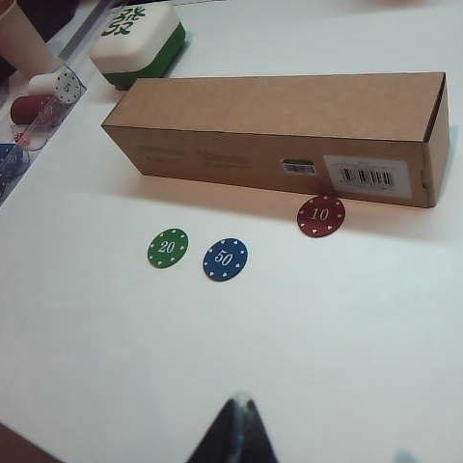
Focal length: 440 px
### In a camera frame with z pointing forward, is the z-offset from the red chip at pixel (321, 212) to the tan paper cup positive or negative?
positive

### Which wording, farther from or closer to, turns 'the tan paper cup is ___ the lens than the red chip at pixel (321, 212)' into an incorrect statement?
closer to

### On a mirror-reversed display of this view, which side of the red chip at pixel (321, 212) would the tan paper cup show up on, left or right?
right

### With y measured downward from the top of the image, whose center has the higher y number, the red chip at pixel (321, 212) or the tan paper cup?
the red chip

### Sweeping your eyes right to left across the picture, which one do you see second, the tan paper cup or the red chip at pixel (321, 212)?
the tan paper cup

